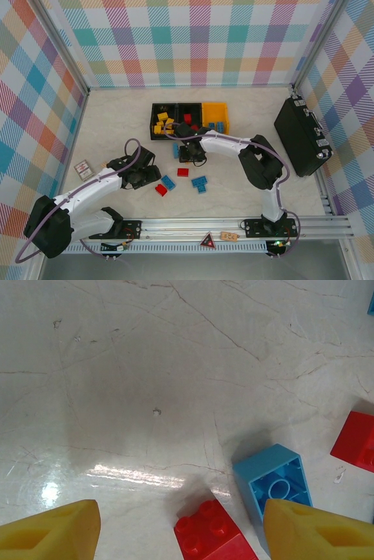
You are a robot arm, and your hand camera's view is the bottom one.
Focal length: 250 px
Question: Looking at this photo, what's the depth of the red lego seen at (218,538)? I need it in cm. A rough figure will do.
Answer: 13 centimeters or so.

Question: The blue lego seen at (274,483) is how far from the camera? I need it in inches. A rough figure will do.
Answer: The depth is 5 inches.

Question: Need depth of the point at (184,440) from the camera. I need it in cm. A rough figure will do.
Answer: 14 centimeters from the camera.

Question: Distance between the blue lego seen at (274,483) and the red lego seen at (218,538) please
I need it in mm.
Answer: Around 41 millimeters.

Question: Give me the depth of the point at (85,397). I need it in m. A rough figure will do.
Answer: It's about 0.12 meters away.

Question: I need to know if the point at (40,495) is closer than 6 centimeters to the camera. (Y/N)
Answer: N

